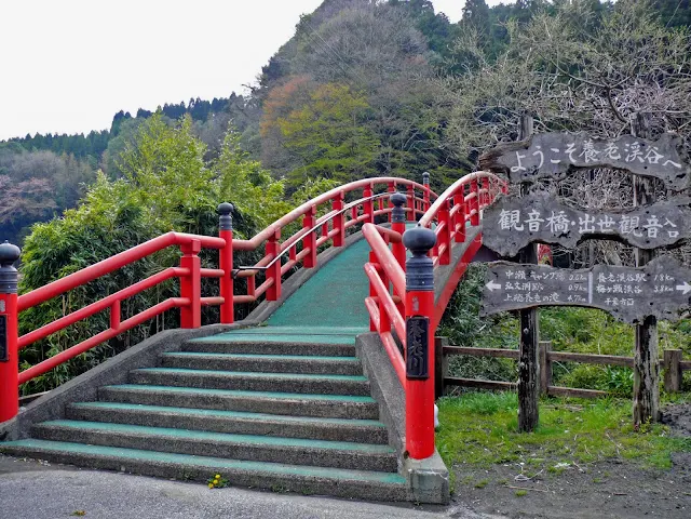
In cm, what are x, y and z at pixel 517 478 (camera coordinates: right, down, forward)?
(125, 158, 463)

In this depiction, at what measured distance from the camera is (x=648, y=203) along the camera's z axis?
5875 mm

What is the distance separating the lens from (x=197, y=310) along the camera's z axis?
6.94m

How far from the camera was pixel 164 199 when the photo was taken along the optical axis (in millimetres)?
8898

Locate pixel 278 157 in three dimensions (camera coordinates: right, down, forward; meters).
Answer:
(-2.94, -4.45, 27.88)

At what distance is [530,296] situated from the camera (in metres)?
5.77

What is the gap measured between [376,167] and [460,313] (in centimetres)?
1813

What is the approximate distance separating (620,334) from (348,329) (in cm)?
581

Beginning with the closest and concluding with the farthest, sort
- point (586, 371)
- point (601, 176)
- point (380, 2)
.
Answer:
1. point (586, 371)
2. point (601, 176)
3. point (380, 2)

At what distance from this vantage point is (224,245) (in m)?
7.32

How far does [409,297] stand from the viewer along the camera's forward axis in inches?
167

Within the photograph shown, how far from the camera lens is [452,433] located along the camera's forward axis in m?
5.77

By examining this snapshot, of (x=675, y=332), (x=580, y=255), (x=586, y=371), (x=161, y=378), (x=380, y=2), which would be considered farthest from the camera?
(x=380, y=2)

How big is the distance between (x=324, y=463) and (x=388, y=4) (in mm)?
36413

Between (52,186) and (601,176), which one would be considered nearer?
(601,176)

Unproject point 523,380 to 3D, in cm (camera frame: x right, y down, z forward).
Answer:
(160, 109, 578)

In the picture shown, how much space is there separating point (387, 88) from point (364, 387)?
24.2 m

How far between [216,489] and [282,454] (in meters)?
0.53

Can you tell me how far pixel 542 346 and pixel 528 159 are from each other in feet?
6.60

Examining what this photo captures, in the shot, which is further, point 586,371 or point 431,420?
point 586,371

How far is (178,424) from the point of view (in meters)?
5.23

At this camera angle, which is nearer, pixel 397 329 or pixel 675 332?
pixel 397 329

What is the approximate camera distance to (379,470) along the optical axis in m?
4.38
